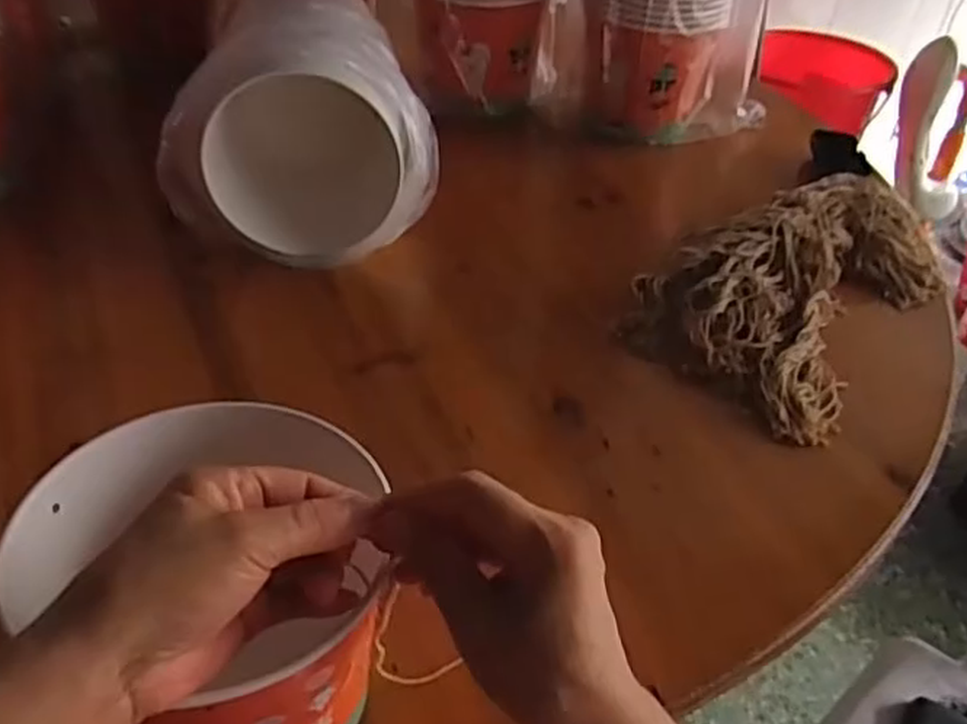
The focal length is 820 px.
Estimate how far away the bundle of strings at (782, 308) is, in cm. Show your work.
Edge pixels: (876, 176), (712, 386)
Real size ≈ 23.7 cm
Size in pixels = √((876 − 712)² + (386 − 176)²) = 266 px
Distance = focal length × real size / size in pixels = 820 × 23.7 / 266 = 73.1 cm
